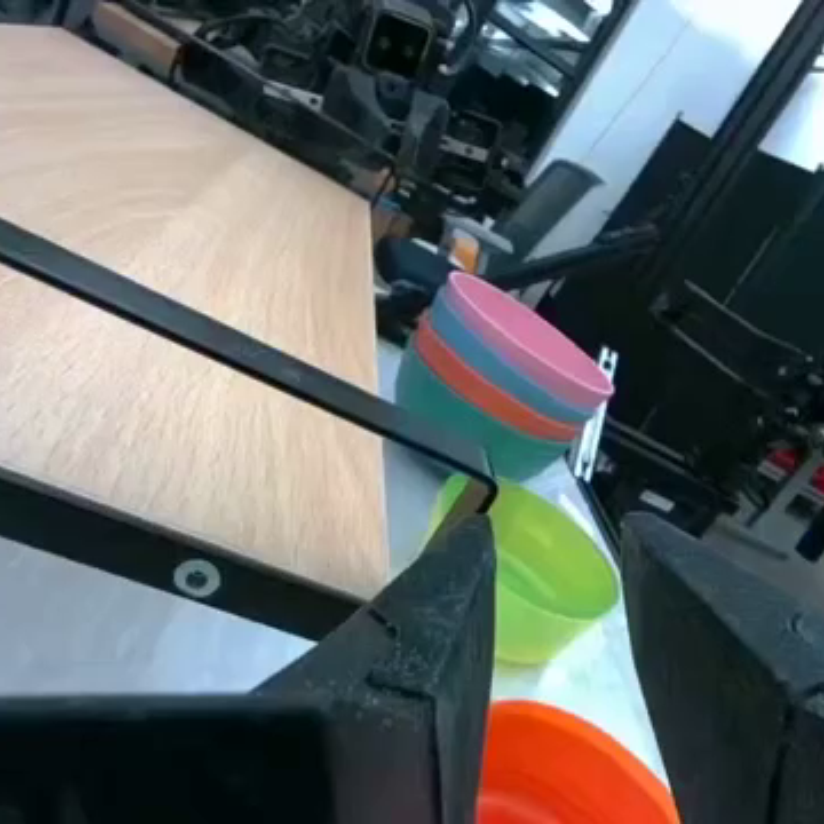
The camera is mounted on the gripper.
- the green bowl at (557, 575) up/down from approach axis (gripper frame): 0.208 m down.
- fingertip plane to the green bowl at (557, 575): 0.328 m.
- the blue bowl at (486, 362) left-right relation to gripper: Left.
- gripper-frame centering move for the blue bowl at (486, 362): 0.014 m left, 0.081 m down.
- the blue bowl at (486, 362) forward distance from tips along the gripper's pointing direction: 0.394 m.
